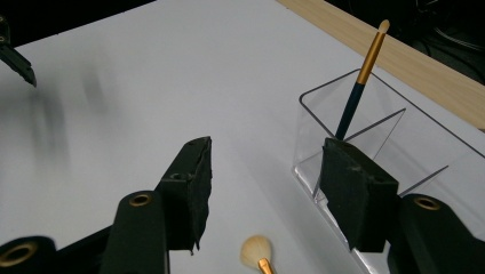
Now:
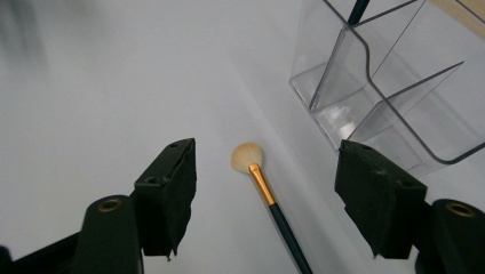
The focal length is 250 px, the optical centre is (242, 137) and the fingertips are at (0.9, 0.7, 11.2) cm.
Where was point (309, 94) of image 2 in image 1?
[312, 181]
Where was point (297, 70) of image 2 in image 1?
[299, 158]
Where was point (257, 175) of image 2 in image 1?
[267, 270]
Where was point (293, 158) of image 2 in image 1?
[301, 250]
